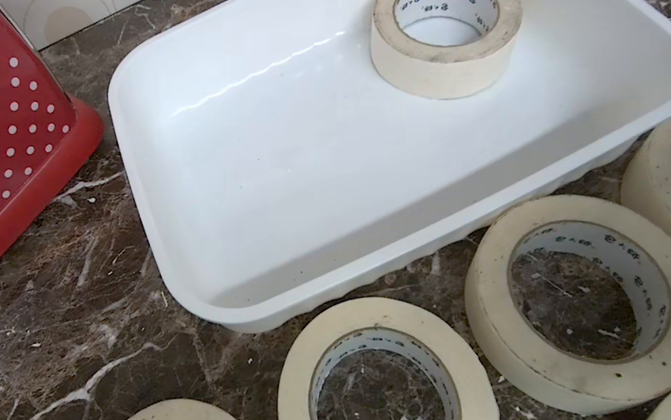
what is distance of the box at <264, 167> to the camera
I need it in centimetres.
39.2 cm
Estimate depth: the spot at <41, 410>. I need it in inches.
12.1 in
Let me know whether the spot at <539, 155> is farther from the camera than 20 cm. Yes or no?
yes
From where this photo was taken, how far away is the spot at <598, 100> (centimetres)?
40.1 cm
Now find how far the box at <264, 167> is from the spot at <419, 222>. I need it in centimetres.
12.7 cm
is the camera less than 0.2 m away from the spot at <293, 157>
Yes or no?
no
